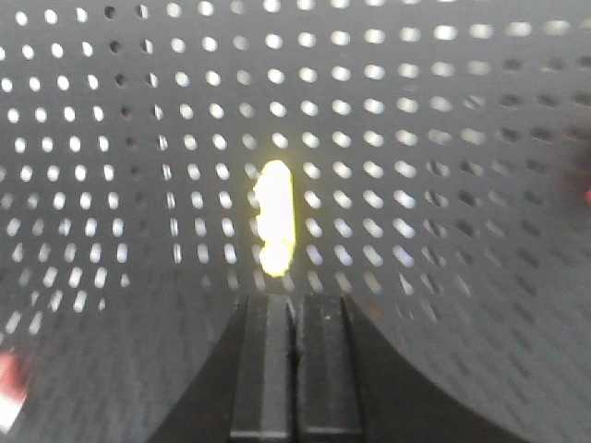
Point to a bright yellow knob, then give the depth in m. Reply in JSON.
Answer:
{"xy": [274, 216], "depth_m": 0.223}

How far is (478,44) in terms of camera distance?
0.208 meters

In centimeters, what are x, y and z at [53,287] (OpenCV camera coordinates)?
(-14.3, 4.8, 27.4)

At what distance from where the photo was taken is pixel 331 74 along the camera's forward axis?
0.219m

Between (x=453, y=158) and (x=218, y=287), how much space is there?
0.473 ft

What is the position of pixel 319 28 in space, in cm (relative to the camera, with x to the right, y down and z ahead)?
(1.2, -8.3, 21.3)

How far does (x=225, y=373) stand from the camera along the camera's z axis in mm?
79

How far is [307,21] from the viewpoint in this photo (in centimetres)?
21.4

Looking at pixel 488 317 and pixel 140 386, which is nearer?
pixel 488 317

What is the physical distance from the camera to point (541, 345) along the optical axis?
0.802ft

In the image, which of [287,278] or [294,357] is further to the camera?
[287,278]

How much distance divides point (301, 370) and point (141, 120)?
191 mm

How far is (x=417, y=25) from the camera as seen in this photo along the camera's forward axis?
0.208 meters

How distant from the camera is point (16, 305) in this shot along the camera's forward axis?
0.280 metres

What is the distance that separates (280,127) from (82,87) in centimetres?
10.5

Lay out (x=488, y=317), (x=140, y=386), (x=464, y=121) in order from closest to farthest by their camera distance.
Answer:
(x=464, y=121) → (x=488, y=317) → (x=140, y=386)

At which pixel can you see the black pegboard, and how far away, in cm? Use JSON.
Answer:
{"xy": [442, 138], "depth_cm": 22.1}

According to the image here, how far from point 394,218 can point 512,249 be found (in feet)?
0.198

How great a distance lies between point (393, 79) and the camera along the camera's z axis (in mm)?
216
